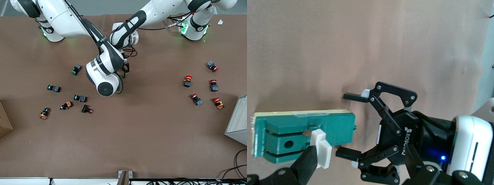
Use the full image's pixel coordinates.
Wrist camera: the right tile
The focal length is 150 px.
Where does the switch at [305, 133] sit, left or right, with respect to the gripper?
Relative to my fingers, the switch at [305, 133] is on my left.
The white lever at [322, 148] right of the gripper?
No
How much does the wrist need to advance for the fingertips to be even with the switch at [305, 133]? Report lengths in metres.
The forward offset of the switch at [305, 133] from the gripper's fingertips along the gripper's pointing direction is 0.005 m.
